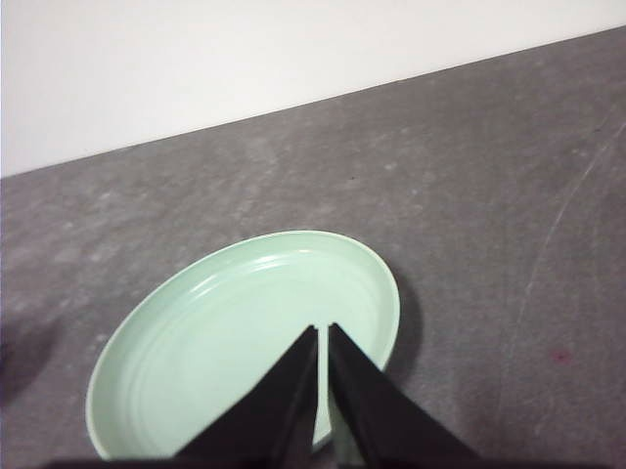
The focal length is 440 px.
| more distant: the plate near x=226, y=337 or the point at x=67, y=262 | point at x=67, y=262 |
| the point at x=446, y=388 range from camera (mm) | 233 |
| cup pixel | no cup visible |
